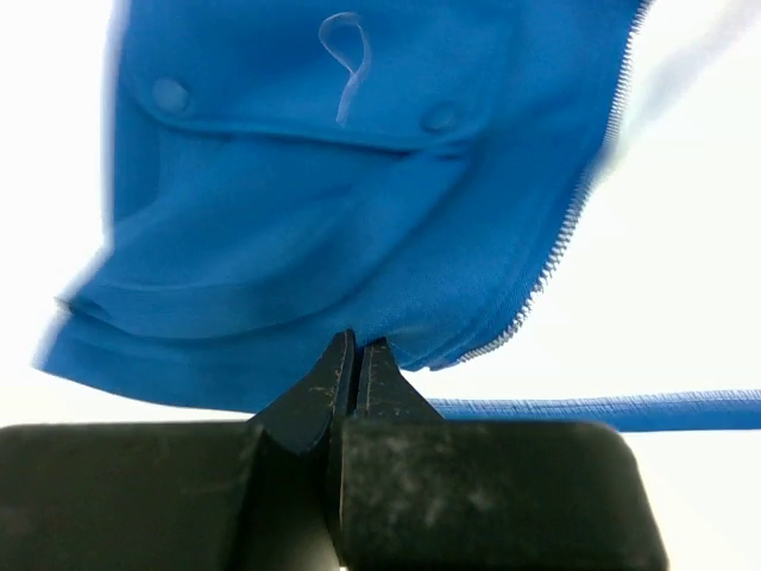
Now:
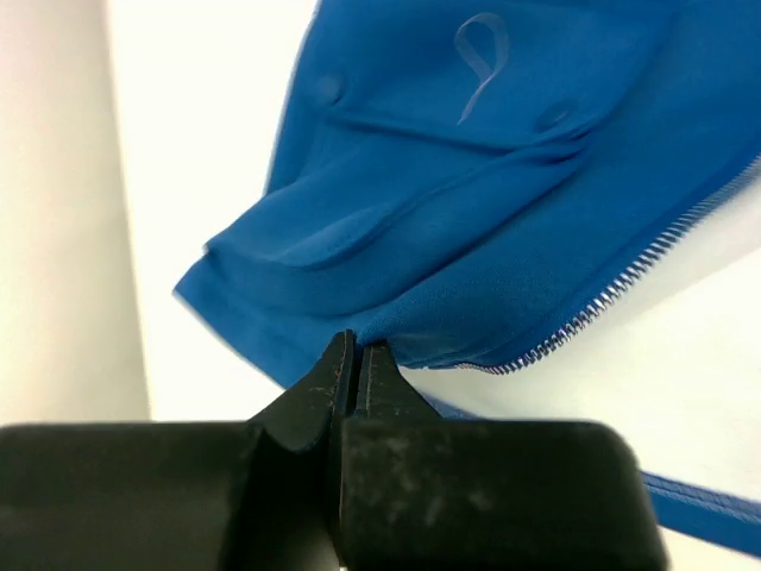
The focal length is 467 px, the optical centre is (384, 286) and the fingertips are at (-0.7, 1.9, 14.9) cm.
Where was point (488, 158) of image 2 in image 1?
[392, 160]
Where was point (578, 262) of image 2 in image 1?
[508, 248]
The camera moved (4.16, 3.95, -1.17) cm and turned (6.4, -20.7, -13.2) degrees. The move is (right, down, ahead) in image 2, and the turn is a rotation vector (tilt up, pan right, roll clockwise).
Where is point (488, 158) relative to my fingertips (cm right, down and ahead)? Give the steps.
Match in image 1: (392, 160)
Lens distortion: small
Without the rotation = (392, 160) rotated by (-6.4, 20.7, 13.2) degrees = (591, 232)
Disparity in x = 591 - 488 = 103 px
Pixels from centre = 591 - 384 = 207 px
Depth = (focal length * move right - pixels from centre * move ahead) / disparity = (467 * 4.16 - 207 * (-1.17)) / 103 = (1942.72 - (-242.19)) / 103 = 2184.91 / 103 = 21.2 cm
Right of the camera = (x - centre x) * depth / focal length = (488 - 384) * 21.2 / 467 = 4.7 cm
Down from the camera = (y - centre y) * depth / focal length = (158 - 286) * 21.2 / 467 = -5.8 cm
Offset = (right, down, depth) - fingertips = (4.7, -5.8, 21.2) - (-0.7, 1.9, 14.9) = (5.4, -7.7, 6.3) cm
Would closing now pinch that exact spot? no
